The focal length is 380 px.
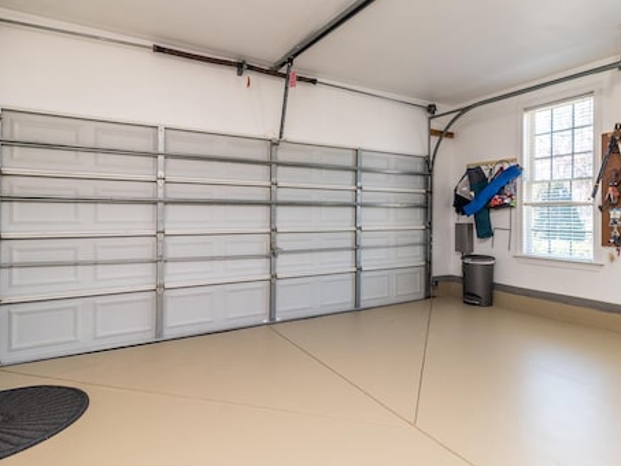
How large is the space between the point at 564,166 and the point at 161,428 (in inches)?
202

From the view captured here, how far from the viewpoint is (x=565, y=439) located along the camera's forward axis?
2.15m

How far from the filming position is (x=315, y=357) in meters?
3.62

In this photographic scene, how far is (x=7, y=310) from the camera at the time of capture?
3.67m

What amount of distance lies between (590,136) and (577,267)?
1621mm

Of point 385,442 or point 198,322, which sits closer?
point 385,442

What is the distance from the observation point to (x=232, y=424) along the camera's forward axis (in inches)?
98.3

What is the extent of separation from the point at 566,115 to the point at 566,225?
1414mm

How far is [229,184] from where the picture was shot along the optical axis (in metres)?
4.47

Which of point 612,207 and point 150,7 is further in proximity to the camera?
point 612,207

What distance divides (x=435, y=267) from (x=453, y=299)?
0.56m

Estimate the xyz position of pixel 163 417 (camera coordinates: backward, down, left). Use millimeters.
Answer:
(-2623, 1193, 939)

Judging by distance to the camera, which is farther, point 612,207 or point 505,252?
point 505,252

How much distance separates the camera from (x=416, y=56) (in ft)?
13.9

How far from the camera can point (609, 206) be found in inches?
161

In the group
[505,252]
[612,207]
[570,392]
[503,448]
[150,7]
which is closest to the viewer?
[503,448]

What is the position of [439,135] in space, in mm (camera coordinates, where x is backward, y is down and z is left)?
(-5951, -1603, -2114)

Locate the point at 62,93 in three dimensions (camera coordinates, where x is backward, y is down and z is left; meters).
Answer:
(-3.74, -1.32, 2.32)

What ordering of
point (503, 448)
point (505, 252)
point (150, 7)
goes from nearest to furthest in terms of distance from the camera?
point (503, 448), point (150, 7), point (505, 252)

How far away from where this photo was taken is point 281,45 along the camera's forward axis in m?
4.10

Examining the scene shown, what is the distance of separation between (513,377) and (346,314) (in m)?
2.44

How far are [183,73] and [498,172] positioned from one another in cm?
435

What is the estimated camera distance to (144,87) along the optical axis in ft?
13.3
